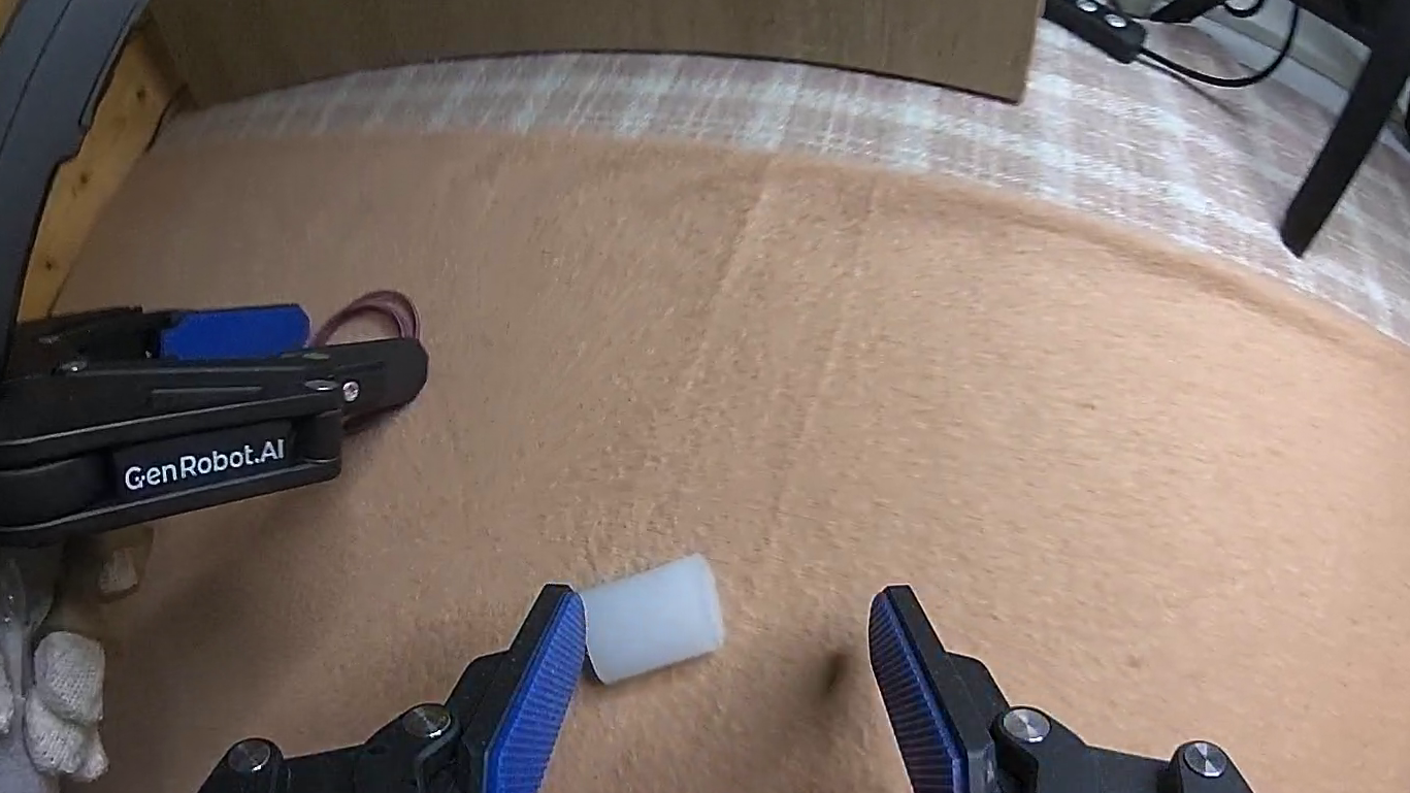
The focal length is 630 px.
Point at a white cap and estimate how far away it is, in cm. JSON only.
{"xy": [652, 633], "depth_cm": 12.3}
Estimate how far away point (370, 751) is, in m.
0.067
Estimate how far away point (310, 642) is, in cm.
14.2
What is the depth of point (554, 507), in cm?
14.6
